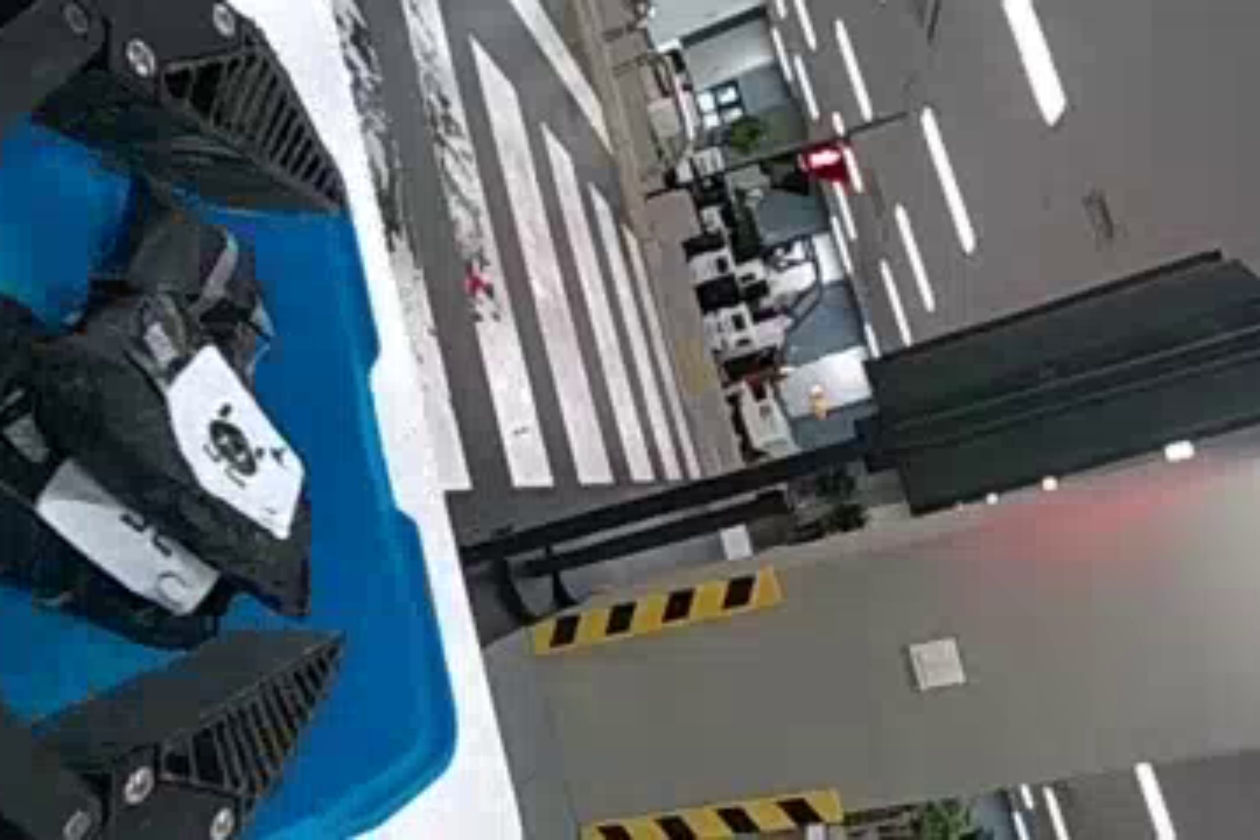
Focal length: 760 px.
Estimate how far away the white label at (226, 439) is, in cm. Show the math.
Real span ≈ 6.7 cm
Endpoints: (178, 376), (290, 524)
Span in pixels = √((290 − 178)² + (524 − 376)²) = 186 px
Depth = focal length × real span / span in pixels = 760 × 6.7 / 186 = 27.4 cm
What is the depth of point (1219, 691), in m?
1.922
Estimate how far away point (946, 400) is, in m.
1.489
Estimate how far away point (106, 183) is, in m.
0.348
